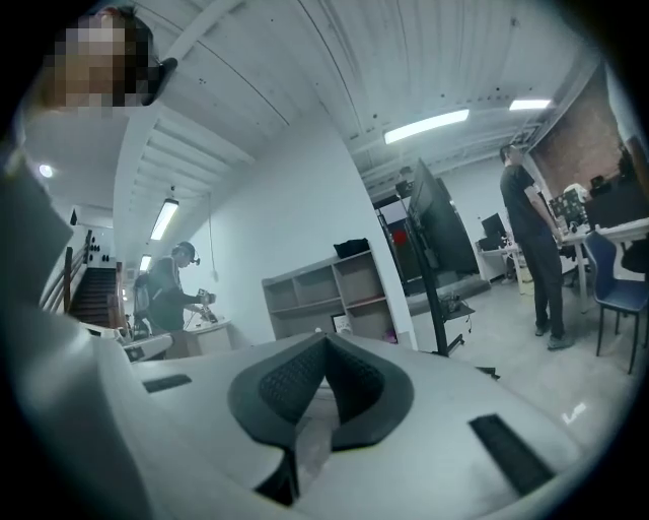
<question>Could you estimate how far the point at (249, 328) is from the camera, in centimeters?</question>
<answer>around 139.1cm</answer>
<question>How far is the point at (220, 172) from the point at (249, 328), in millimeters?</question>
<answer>around 2068mm</answer>
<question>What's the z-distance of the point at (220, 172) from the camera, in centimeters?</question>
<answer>around 172.6cm</answer>
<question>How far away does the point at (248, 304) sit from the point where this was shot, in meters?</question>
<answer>around 1.404m</answer>
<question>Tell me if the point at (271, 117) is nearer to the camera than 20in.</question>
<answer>no</answer>
